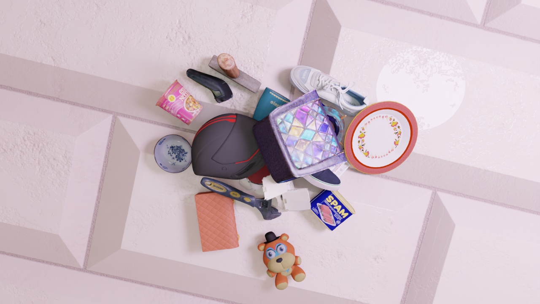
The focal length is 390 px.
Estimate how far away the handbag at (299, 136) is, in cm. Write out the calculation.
Edges: (261, 154), (334, 122)
Real size parallel to the image plane ≈ 20.6 cm
Apparent size = √((334 - 261)² + (154 - 122)²) = 80 px
Depth = focal length · real size / apparent size = 390 · 20.6 / 80 = 100.4 cm
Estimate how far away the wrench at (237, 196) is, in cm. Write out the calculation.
Edges: (204, 177), (278, 216)
Real size parallel to the image plane ≈ 24.6 cm
Apparent size = √((278 - 204)² + (216 - 177)²) = 84 px
Depth = focal length · real size / apparent size = 390 · 24.6 / 84 = 114.2 cm
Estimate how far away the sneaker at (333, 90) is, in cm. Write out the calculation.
Edges: (290, 70), (364, 107)
Real size parallel to the image plane ≈ 23.5 cm
Apparent size = √((364 - 290)² + (107 - 70)²) = 83 px
Depth = focal length · real size / apparent size = 390 · 23.5 / 83 = 110.4 cm
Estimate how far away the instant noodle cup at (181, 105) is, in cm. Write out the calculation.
Edges: (164, 92), (196, 117)
Real size parallel to the image plane ≈ 11.5 cm
Apparent size = √((196 - 164)² + (117 - 92)²) = 41 px
Depth = focal length · real size / apparent size = 390 · 11.5 / 41 = 109.4 cm
